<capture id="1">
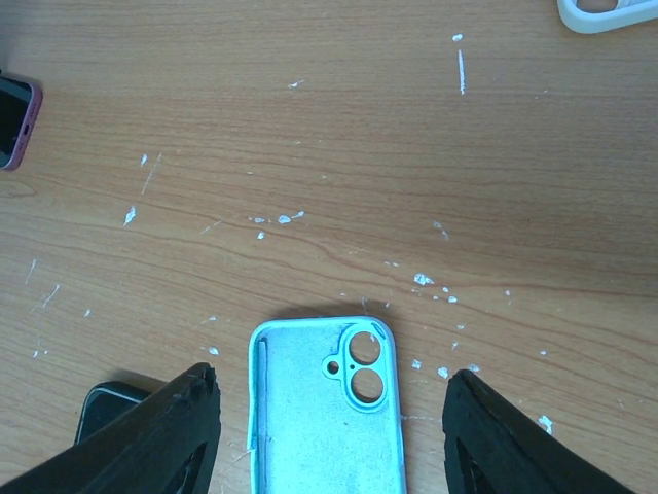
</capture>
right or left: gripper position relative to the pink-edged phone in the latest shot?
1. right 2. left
1. right
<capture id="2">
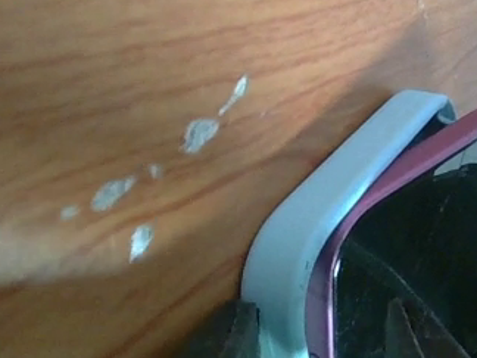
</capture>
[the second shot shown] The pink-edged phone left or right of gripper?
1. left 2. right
2. right
